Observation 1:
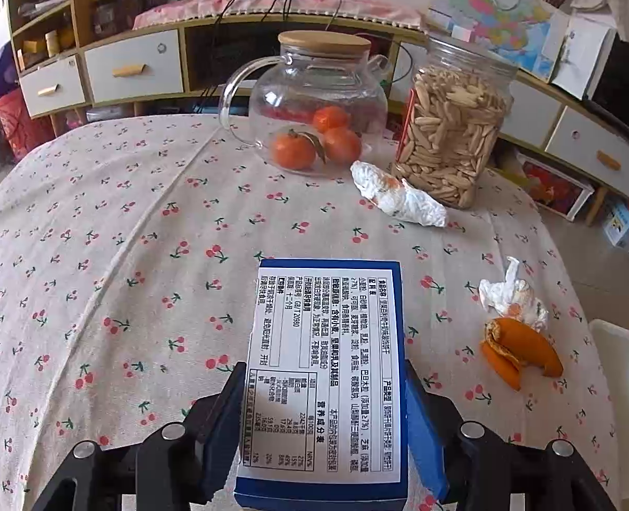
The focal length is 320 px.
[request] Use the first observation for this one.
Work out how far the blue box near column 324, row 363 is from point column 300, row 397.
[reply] 1.5 cm
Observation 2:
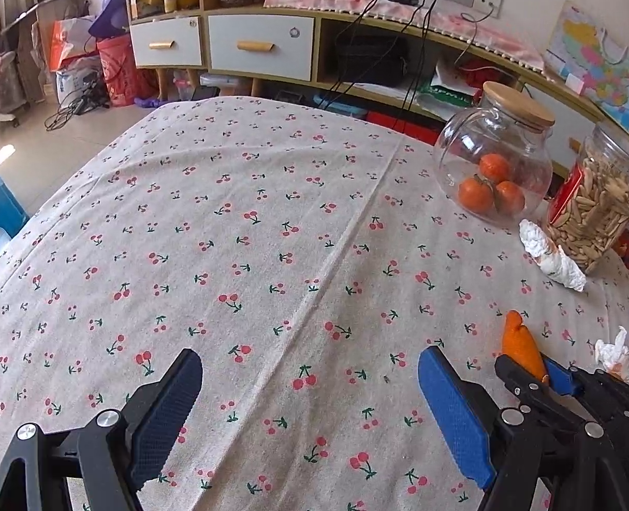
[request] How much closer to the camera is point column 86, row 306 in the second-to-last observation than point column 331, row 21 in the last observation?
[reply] 51.3 cm
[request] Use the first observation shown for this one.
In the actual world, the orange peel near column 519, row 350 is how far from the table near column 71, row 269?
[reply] 33.8 cm
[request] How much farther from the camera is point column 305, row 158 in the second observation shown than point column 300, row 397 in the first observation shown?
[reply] 23.9 cm
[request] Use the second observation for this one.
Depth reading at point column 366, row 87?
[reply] 79.9 cm
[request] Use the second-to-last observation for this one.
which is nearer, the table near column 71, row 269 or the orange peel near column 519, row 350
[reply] The orange peel
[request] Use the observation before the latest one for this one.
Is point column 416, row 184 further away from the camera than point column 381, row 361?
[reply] Yes
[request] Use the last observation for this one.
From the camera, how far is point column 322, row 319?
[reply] 22.0 cm
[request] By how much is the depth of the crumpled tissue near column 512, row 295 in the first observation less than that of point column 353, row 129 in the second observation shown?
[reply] 20.2 cm
